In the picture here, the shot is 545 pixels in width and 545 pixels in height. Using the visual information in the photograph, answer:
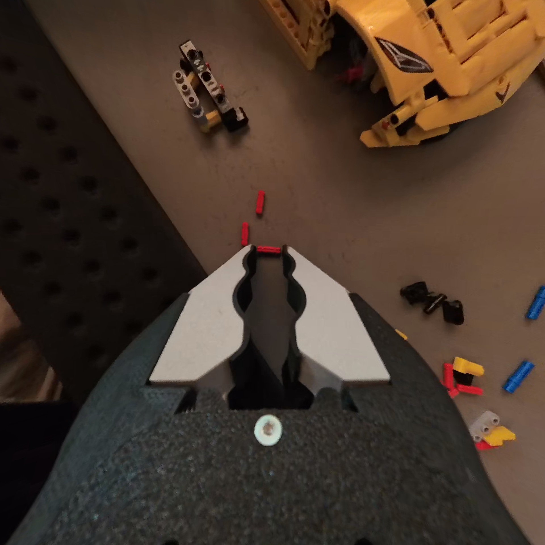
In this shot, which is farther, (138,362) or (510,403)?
(510,403)

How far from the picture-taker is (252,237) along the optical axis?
0.156 m

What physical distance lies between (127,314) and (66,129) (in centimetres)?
11.7

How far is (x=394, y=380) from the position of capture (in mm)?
63

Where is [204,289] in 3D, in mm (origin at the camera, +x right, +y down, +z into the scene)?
(-29, 7, 97)

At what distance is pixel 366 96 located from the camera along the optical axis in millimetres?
154

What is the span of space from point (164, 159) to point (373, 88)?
14.4 cm

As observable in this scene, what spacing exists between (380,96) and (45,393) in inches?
12.71

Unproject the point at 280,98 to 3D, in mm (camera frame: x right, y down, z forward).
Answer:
(5, -118, 155)

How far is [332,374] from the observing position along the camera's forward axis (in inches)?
2.54

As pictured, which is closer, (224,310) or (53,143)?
(224,310)

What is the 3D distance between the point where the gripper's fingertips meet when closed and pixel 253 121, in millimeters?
88

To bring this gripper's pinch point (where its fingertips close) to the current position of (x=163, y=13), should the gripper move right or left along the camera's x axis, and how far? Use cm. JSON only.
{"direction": "left", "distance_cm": 7.4}

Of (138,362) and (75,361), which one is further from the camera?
(75,361)

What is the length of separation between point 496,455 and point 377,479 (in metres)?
0.189

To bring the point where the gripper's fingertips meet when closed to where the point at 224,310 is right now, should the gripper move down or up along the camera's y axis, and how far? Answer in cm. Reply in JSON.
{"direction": "down", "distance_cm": 2.9}

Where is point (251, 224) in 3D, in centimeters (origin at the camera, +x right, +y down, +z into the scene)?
(-1.4, -3.3, 15.5)

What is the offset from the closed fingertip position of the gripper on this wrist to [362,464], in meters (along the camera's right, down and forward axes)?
(0.018, 0.053, -0.108)

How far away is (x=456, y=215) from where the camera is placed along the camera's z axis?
153 millimetres

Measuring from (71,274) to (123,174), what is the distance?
0.067 m

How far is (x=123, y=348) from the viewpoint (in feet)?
0.431

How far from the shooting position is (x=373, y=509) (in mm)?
39

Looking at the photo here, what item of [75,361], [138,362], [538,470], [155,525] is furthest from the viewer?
[538,470]

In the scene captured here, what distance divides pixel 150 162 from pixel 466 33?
0.192 metres

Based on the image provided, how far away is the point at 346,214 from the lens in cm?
15.5

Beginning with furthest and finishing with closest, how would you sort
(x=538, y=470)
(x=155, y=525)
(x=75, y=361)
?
(x=538, y=470) → (x=75, y=361) → (x=155, y=525)

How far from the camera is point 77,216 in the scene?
134 mm
